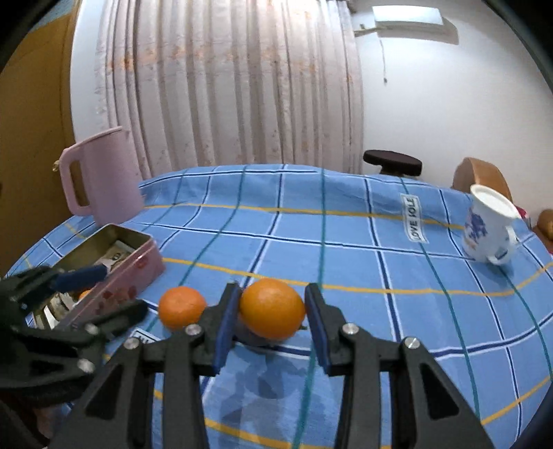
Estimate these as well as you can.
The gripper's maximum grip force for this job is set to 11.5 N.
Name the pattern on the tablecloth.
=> Checked, with crossing lines
Give me the range from the camera to the point at [394, 164]. A rough figure will do.
=> 159 centimetres
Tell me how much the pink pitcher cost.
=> I can't tell the pitcher's price from a photo.
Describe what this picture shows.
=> Black robot gripper fingers hold an orange fruit above a table with a blue checked cloth, with another orange fruit, an open pink container, a pink pitcher and a white mug nearby and a curtain behind.
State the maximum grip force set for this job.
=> The maximum grip force is set to 11.5 N.
Say how far the point at [394, 164] is from the spot at [215, 327]. A rough figure will do.
=> 202 centimetres
What's the distance from my viewpoint to the spot at [333, 261]? A rough figure will do.
=> 24 centimetres
